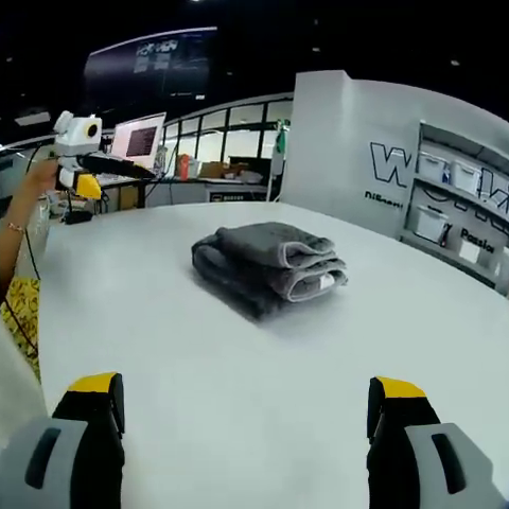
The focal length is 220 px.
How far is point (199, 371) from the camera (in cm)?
17.9
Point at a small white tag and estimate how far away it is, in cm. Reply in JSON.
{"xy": [326, 280], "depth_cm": 28.1}
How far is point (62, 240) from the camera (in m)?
0.42
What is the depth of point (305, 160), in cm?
253.8
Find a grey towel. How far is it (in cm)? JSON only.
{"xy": [271, 244], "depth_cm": 27.0}
